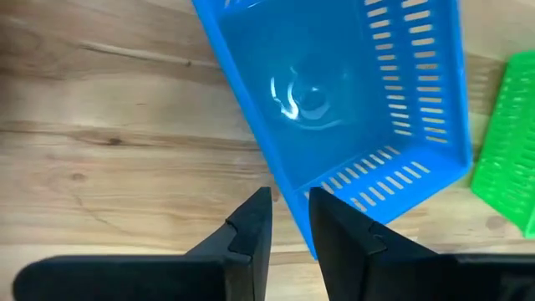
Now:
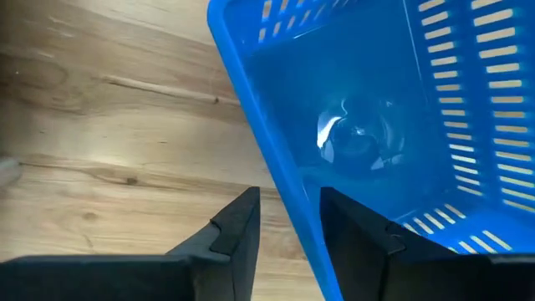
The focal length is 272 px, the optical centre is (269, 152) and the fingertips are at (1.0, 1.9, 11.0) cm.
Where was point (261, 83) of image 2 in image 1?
[235, 48]
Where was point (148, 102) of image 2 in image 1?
[124, 66]
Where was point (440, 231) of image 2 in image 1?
[381, 165]
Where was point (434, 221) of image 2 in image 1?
[377, 159]
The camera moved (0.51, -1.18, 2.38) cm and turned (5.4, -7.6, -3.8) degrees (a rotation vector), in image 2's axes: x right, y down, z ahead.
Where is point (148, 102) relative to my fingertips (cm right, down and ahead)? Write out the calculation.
In image 1: (124, 66)
Lens distortion: small
Without the rotation = (124, 66) rotated by (-5.4, 7.6, 3.8) degrees = (175, 90)
Shift in x = 175 - 148 = 27 px
Pixels from centre = 175 - 269 = -94 px
Depth = (focal length · move right - pixels from centre · move ahead) / shift = (272 · 0.51 - (-94) · 2.38) / 27 = (138.72 - (-223.72)) / 27 = 362.44 / 27 = 13.4 cm
Right of the camera = (x - centre x) · depth / focal length = (148 - 269) · 13.4 / 272 = -6.0 cm
Down from the camera = (y - centre y) · depth / focal length = (102 - 152) · 13.4 / 272 = -2.5 cm
From the fingertips = (right, down, depth) - fingertips = (-6.0, -2.5, 13.4) - (1.0, 1.9, 11.0) = (-7.0, -4.4, 2.4) cm
Would closing now pinch that exact spot? no
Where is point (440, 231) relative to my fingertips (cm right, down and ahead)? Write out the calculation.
In image 1: (381, 165)
Lens distortion: small
Without the rotation = (381, 165) rotated by (-5.4, 7.6, 3.8) degrees = (425, 202)
Shift in y = 202 - 231 = -29 px
Pixels from centre = 202 - 152 = 50 px
Depth = (focal length · move down - pixels from centre · move ahead) / shift = (272 · (-1.18) - 50 · 2.38) / (-29) = (-320.96 - 119) / (-29) = -439.96 / (-29) = 15.2 cm
Right of the camera = (x - centre x) · depth / focal length = (440 - 269) · 15.2 / 272 = 9.6 cm
Down from the camera = (y - centre y) · depth / focal length = (231 - 152) · 15.2 / 272 = 4.4 cm
From the fingertips = (right, down, depth) - fingertips = (9.6, 4.4, 15.2) - (1.0, 1.9, 11.0) = (8.6, 2.5, 4.2) cm
Would closing now pinch that exact spot? no
